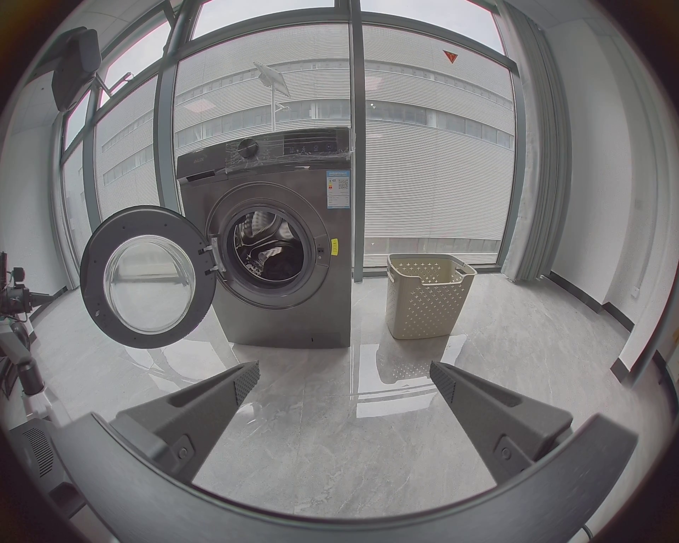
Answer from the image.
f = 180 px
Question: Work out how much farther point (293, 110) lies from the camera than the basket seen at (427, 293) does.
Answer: 267 mm

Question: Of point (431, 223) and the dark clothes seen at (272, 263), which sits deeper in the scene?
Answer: point (431, 223)

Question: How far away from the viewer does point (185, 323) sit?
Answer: 508 mm

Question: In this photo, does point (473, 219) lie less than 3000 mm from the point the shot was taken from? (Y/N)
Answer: Y

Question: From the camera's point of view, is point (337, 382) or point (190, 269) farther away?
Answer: point (337, 382)

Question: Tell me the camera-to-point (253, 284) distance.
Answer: 661 mm

